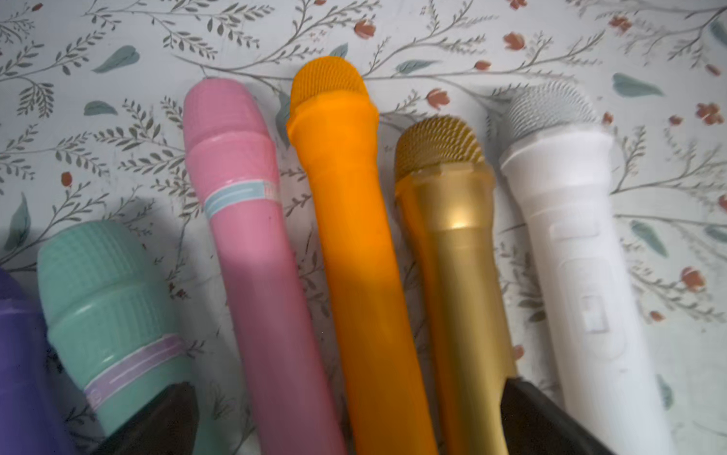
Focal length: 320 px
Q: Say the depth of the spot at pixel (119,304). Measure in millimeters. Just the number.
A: 129
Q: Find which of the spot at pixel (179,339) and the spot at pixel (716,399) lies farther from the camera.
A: spot at pixel (716,399)
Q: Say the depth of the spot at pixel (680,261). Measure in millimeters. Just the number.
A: 187
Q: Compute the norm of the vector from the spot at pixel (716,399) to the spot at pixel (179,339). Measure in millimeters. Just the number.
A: 253
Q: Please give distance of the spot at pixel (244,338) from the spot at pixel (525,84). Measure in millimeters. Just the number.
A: 223
